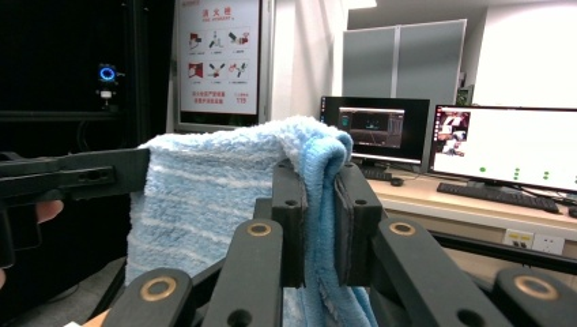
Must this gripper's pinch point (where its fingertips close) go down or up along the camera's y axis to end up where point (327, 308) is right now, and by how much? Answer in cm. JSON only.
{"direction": "down", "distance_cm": 3.6}

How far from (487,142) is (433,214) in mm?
491

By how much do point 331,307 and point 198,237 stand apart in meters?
0.096

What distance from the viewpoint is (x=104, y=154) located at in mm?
158

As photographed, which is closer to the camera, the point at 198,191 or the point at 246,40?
the point at 198,191

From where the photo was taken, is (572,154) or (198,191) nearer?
(198,191)

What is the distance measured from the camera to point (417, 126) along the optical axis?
1566 mm

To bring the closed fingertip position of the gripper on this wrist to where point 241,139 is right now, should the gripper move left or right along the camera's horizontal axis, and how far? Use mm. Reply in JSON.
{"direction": "left", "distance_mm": 30}

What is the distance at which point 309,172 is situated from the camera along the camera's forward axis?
9.2cm

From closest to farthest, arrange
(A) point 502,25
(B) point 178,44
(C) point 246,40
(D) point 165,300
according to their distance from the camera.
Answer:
(D) point 165,300
(C) point 246,40
(B) point 178,44
(A) point 502,25

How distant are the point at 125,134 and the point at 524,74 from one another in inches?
119.21

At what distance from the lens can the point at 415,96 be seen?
5.617 feet

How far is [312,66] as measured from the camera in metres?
1.626

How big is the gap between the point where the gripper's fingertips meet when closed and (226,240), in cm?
6.5

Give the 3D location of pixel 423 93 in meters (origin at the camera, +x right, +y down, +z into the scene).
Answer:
(0.784, -0.407, 1.688)

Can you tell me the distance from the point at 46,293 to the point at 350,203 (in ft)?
6.171

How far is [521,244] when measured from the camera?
3.566 ft

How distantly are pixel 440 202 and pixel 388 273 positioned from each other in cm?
131.5

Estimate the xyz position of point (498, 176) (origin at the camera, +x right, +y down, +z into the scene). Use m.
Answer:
(0.985, 0.056, 1.365)

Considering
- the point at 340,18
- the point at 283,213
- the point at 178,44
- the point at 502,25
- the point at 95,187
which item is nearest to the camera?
the point at 283,213

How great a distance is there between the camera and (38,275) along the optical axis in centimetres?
136.9

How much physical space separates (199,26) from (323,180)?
1695 mm

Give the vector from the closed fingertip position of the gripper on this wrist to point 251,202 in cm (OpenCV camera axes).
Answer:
(-2.7, 1.0, 3.0)

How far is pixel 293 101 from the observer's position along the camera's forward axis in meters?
1.452

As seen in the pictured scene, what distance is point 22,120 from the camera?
43.94 inches

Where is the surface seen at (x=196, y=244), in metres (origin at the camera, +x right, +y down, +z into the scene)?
(-0.050, 0.044, 0.162)
